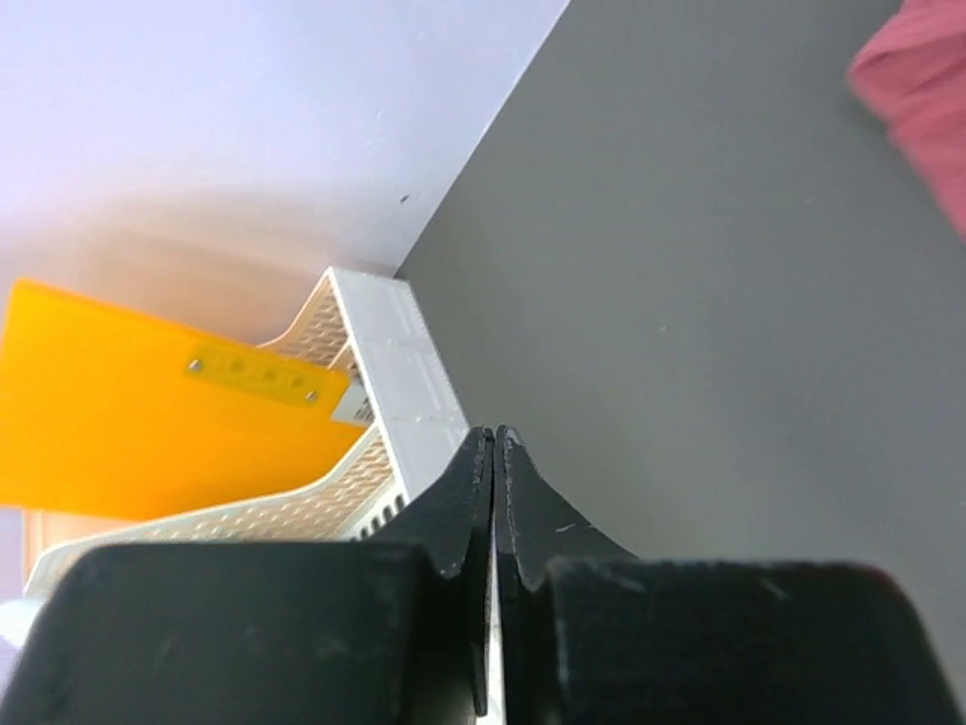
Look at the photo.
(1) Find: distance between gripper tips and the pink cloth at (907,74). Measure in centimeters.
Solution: 28.8 centimeters.
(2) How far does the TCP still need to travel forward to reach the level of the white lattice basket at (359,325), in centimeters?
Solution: 26.6 centimeters.
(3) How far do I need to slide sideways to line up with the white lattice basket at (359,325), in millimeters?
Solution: Left by 115 millimeters.
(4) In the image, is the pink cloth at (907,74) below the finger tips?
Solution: No.
